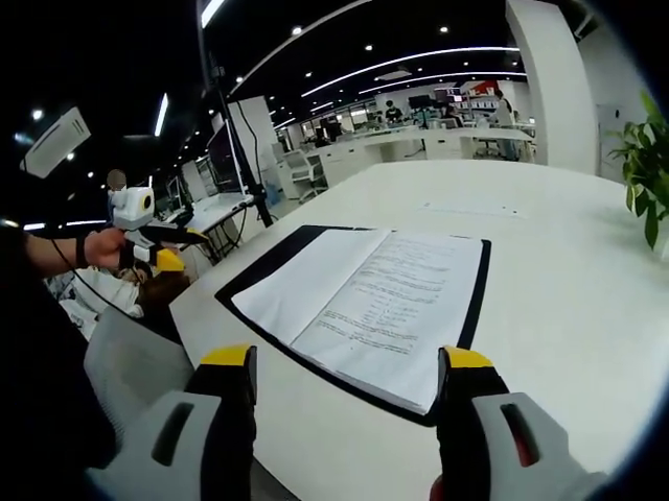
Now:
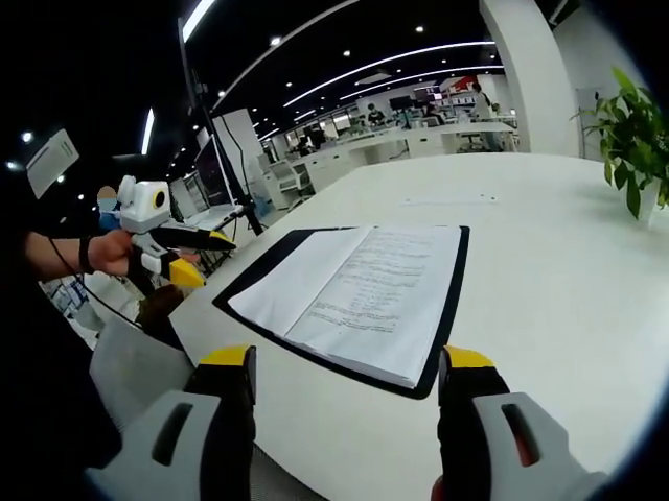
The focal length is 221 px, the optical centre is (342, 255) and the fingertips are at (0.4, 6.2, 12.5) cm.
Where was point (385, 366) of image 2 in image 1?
[398, 391]
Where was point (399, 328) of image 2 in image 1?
[416, 350]
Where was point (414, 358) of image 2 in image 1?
[428, 384]
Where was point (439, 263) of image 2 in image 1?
[459, 279]
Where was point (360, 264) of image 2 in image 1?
[375, 272]
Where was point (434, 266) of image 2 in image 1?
[454, 282]
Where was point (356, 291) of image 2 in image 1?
[371, 303]
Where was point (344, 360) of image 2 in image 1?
[354, 380]
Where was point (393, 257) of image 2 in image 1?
[411, 267]
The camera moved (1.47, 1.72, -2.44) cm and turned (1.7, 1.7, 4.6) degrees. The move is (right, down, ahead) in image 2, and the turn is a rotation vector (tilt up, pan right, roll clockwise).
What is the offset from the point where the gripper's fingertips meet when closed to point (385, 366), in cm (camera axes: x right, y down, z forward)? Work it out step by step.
Match in image 1: (398, 391)
Lens distortion: too large to triangulate
Depth ≈ 19.3 cm
Right of the camera ≈ 4.1 cm
Down from the camera ≈ 10.9 cm
From the fingertips = (right, down, depth) - fingertips = (4.1, 10.9, 19.3) - (0.4, 6.2, 12.5) = (3.7, 4.7, 6.8) cm
Would closing now pinch that exact spot? no
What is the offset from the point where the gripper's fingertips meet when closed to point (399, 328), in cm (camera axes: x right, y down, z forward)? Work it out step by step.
Match in image 1: (416, 350)
Lens distortion: too large to triangulate
Depth ≈ 23.2 cm
Right of the camera ≈ 6.3 cm
Down from the camera ≈ 8.2 cm
From the fingertips = (right, down, depth) - fingertips = (6.3, 8.2, 23.2) - (0.4, 6.2, 12.5) = (5.9, 2.0, 10.7) cm
Would closing now pinch that exact spot? no
